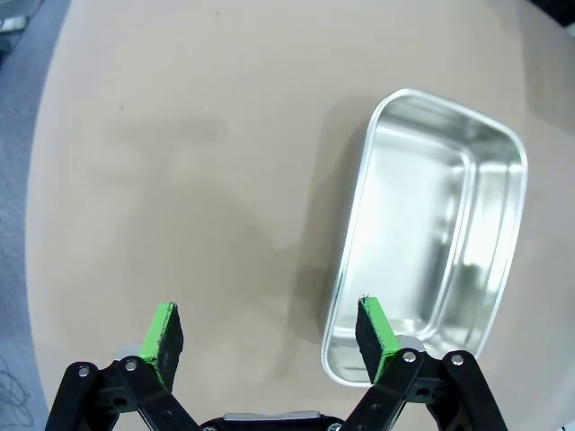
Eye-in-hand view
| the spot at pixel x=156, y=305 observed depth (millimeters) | 220 |
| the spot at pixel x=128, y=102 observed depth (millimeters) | 198 |
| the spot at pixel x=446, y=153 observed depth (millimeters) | 226 |
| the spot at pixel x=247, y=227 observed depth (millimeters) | 219 |
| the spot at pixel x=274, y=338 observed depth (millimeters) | 233 |
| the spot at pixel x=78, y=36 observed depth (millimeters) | 185 |
